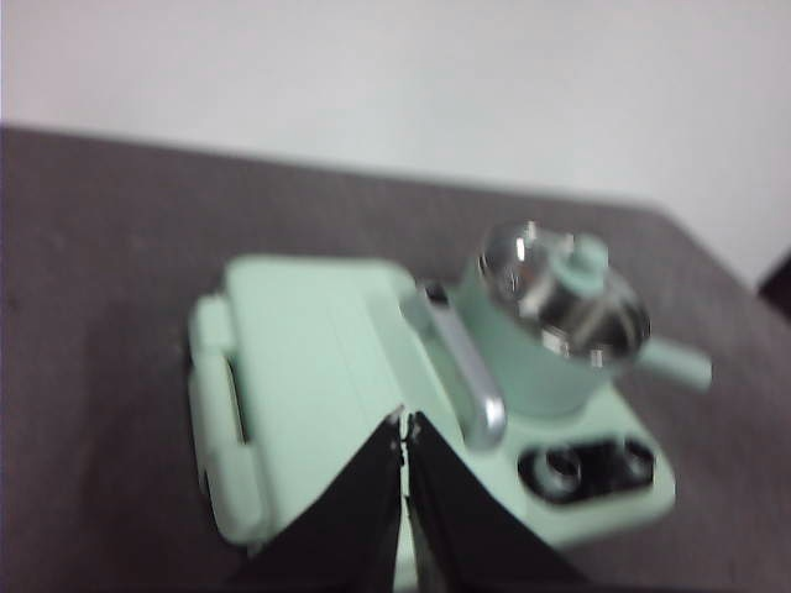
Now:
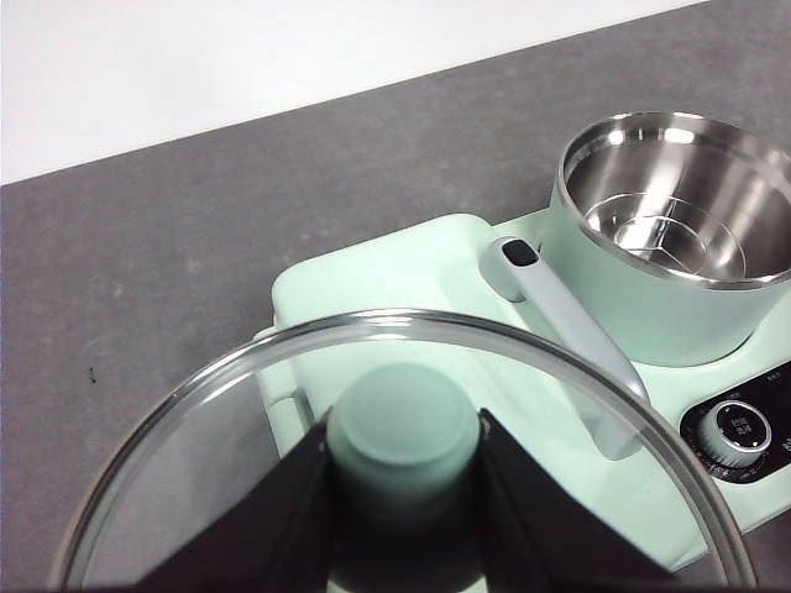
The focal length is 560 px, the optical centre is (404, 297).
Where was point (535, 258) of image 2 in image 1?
[448, 306]
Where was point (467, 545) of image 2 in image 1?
moved
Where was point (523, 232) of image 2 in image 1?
hidden
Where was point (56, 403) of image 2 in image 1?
out of view
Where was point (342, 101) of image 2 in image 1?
[305, 167]
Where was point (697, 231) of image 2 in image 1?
[559, 333]
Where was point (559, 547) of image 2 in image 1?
on the gripper
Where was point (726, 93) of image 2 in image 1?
hidden
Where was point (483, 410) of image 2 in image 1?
moved
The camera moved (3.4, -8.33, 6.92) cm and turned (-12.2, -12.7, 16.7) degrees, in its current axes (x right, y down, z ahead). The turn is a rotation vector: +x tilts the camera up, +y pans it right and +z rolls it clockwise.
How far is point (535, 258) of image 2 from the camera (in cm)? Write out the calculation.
In image 1: (448, 306)
Lens distortion: small
Corrected for the turn = (448, 306) rotated by (12.2, 12.7, -16.7) degrees = (561, 151)
Disparity in y = 151 − 258 = -107 px
Pixels from centre = 151 − 297 = -146 px
Depth = (focal length × move down − pixels from centre × move ahead) ÷ disparity = (560 × (-8.33) − (-146) × 6.92) ÷ (-107) = (-4664.8 − (-1010.32)) ÷ (-107) = -3654.48 ÷ (-107) = 34.2 cm
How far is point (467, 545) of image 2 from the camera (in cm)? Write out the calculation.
In image 1: it moved, so can't triangulate
Depth ≈ 10.6 cm
